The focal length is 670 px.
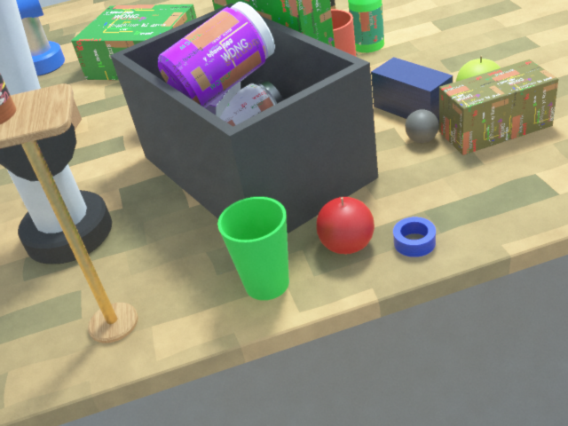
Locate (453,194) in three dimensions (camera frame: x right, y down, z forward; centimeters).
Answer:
(21.4, -2.3, 84.8)

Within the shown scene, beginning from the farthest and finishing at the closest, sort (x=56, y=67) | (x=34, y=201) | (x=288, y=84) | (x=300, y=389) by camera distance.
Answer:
1. (x=300, y=389)
2. (x=56, y=67)
3. (x=288, y=84)
4. (x=34, y=201)

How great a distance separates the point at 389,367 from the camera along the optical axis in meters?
1.53

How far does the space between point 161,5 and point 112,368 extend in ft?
2.58

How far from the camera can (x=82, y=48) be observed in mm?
1210

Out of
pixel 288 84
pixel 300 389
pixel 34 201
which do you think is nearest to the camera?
pixel 34 201

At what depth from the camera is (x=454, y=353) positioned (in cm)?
153.5

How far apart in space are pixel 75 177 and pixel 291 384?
765 mm

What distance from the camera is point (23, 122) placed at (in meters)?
0.57

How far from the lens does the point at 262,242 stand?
68.9 cm

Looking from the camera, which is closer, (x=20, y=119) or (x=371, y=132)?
(x=20, y=119)

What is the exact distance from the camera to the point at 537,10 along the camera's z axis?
1200 mm

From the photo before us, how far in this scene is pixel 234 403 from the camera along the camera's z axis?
1.52 m

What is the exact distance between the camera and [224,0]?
102.0 centimetres

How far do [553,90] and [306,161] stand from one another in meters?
0.35

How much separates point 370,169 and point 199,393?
88.2 cm

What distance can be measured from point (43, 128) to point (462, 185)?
1.717 feet

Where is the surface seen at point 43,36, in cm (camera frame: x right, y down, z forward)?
(-45.8, -33.5, 128.2)

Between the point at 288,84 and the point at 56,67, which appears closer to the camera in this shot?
the point at 288,84

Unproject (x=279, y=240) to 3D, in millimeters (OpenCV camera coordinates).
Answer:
(-5, 28, 703)

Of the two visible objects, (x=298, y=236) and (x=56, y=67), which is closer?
(x=298, y=236)

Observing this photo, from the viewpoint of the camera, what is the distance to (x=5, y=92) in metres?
0.58

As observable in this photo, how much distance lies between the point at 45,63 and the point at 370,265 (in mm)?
829
